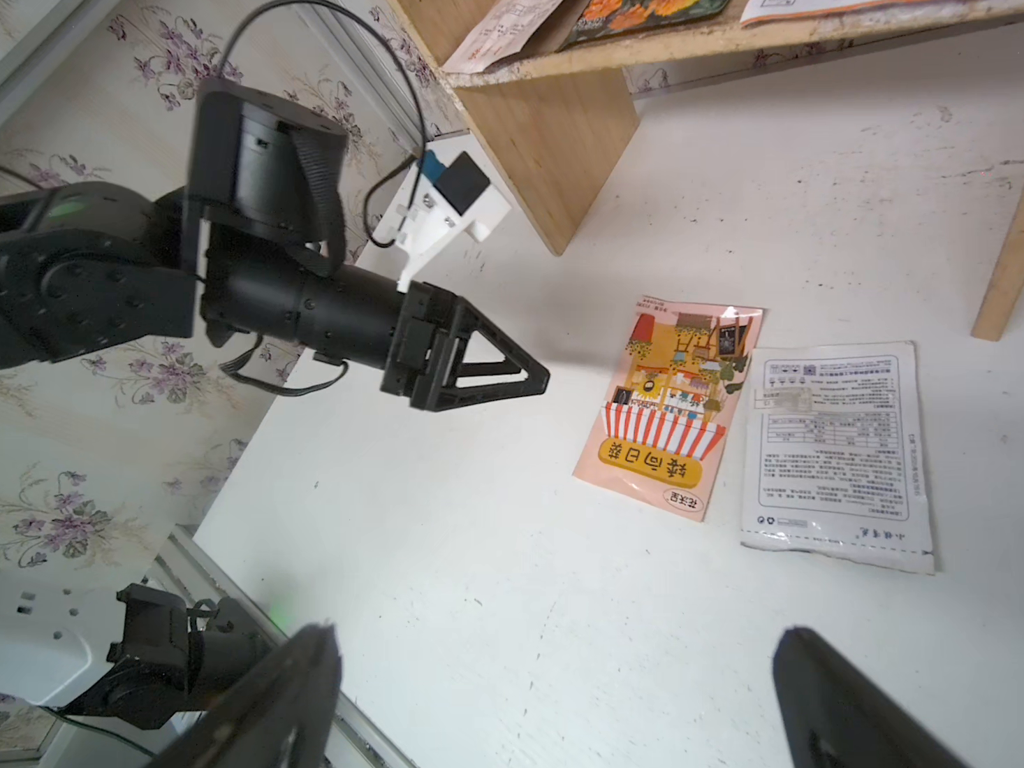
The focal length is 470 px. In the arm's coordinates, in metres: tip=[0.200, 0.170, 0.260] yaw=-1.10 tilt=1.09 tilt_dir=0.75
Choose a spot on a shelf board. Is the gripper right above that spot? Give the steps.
Shelf board: at (655, 47)
Spot straight below the gripper: (743, 685)
Offset right in the image: about 0.040 m (as if seen from straight overhead; perspective puts the point's pixel left of the landing spot)
Offset up in the image: about 0.283 m
Image right, in the arm's axes = (cos(yaw), sin(yaw)) = (cos(-1.10), sin(-1.10)) = (0.454, -0.891)
Image up, in the arm's axes = (-sin(yaw), cos(yaw)) = (0.891, 0.454)
Move = offset right * image right + offset up * image up = 0.040 * (0.454, -0.891) + 0.283 * (0.891, 0.454) = (0.270, 0.093) m
Goal = tip + move = (0.200, 0.170) + (0.270, 0.093) = (0.470, 0.263) m
Length of the move = sqrt(0.270^2 + 0.093^2) = 0.286 m
Lined up (within 0.02 m)? 0.286 >= 0.02, so no
